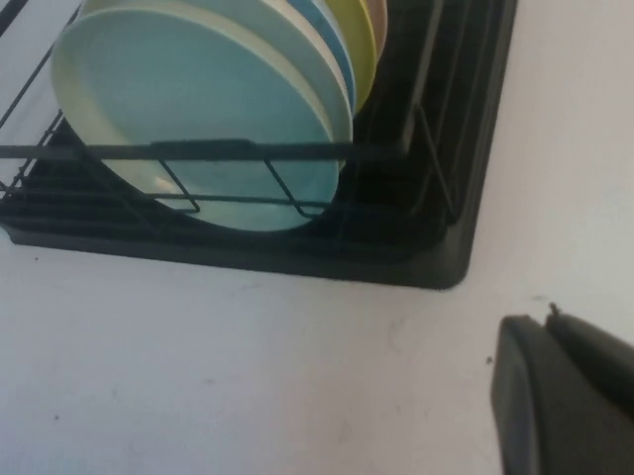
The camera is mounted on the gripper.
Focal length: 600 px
| true distance the spot at (x=470, y=29) to the spot at (x=75, y=130) | 30 cm. |
| depth to the spot at (x=229, y=211) | 44 cm. |
| 3D distance between the spot at (x=338, y=254) and the spot at (x=62, y=373) | 24 cm. |
